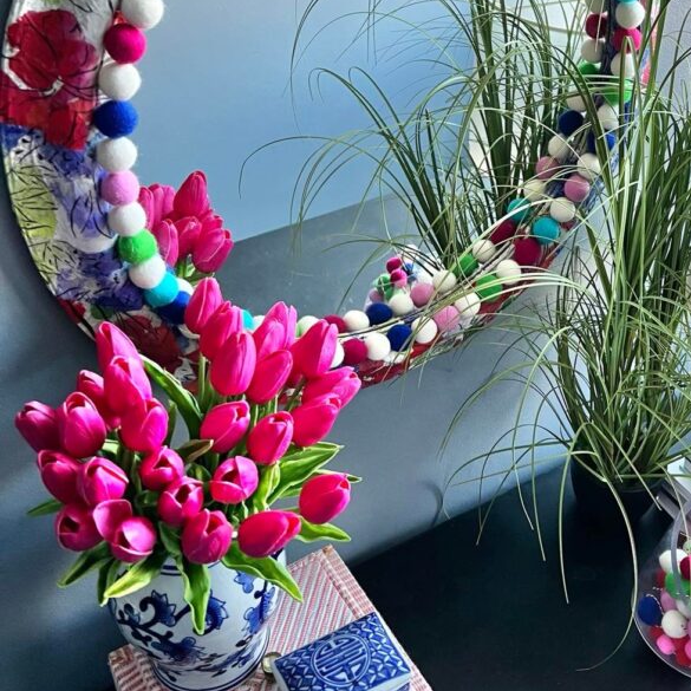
> is the pink tulip bouquet over 52 centimetres wide
A. No
B. Yes
A.
> How far does the pink tulip bouquet lie from the point of view of this shot?
A. 97.7 centimetres
B. 368.4 centimetres
C. 50.3 centimetres
D. 189.7 centimetres
A.
> How far into the scene is the blue and white porcelain vase, counting from the camera?
A. 71.5 centimetres
B. 104.9 centimetres
B.
